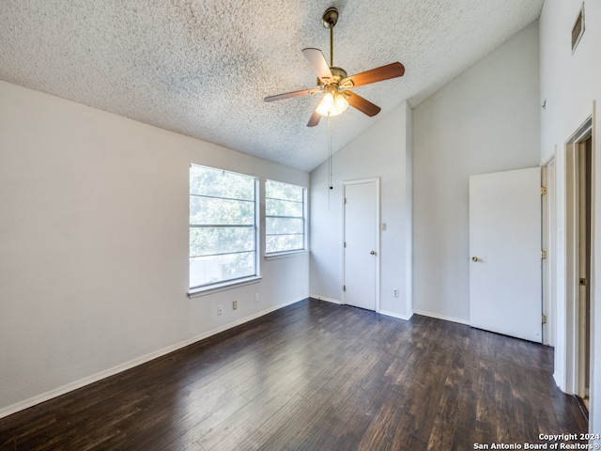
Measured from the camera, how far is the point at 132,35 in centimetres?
178

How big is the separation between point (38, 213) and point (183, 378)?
1.83m

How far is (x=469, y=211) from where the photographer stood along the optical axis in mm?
3410

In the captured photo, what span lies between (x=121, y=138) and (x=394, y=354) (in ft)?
11.7

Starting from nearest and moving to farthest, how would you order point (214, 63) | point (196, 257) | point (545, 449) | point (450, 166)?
point (545, 449) < point (214, 63) < point (196, 257) < point (450, 166)

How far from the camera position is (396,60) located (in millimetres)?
2820

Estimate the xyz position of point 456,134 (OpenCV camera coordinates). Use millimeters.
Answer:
(2268, -1314, 3555)

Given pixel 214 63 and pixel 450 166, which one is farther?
pixel 450 166

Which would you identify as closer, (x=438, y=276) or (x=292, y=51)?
(x=292, y=51)

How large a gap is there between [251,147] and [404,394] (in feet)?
10.8

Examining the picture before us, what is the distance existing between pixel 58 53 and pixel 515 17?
452 centimetres

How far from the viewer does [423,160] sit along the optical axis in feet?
12.5

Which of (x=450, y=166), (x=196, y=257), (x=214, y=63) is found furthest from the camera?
(x=450, y=166)

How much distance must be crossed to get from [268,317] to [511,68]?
15.6 feet

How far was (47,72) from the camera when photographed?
1.84m

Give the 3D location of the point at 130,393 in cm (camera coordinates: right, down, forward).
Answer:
(-143, 141, 205)

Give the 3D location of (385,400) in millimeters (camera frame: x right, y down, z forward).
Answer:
(682, 1406, 1967)

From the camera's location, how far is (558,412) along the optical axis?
5.97 ft

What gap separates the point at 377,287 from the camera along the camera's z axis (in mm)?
3900

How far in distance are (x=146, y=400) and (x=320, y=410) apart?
139 cm

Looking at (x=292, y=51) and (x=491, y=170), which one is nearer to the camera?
(x=292, y=51)

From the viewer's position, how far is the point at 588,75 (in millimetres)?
1554

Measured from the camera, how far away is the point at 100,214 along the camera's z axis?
2.25 m
